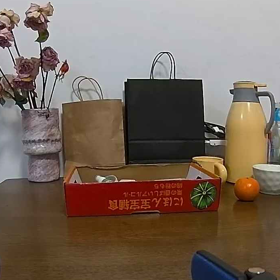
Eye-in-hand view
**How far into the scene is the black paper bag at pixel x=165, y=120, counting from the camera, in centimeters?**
97.4 cm.

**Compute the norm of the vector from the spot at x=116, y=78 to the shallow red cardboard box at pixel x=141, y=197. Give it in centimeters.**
57.3 cm.

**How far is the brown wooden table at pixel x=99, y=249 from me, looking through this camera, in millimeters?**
440 mm.

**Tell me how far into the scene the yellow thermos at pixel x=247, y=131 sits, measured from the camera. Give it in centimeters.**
86.9 cm.

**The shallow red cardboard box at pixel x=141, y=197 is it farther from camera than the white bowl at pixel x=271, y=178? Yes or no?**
No.

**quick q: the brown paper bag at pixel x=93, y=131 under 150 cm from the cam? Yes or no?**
Yes.

